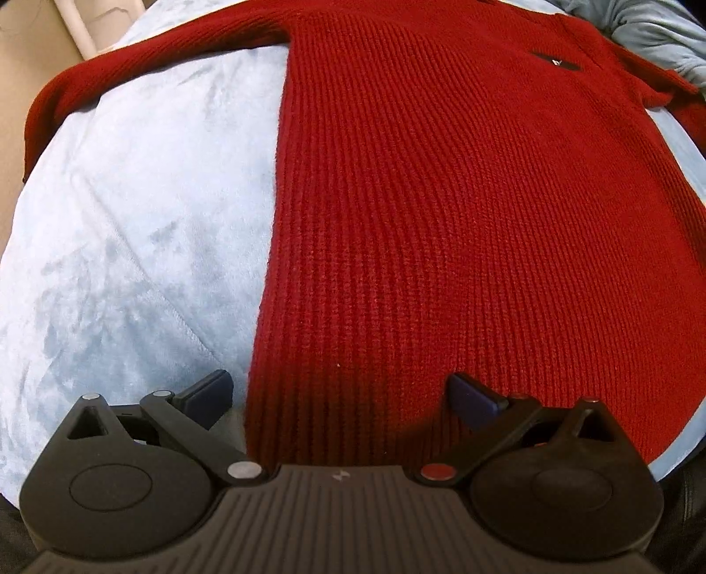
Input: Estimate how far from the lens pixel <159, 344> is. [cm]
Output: The camera sees pixel <159, 344> at a depth of 18.6 cm.
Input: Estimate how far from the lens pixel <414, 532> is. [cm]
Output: Pixel <414, 532> appears at a camera distance of 4.4 cm.
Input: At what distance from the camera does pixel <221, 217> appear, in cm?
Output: Looking through the camera, pixel <221, 217> is about 21.5 cm away.
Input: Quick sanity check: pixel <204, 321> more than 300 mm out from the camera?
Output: no
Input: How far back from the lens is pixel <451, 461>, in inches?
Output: Seen from the camera, pixel <451, 461> lies at a depth of 2.5 in.
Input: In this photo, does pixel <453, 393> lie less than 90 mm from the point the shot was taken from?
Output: no
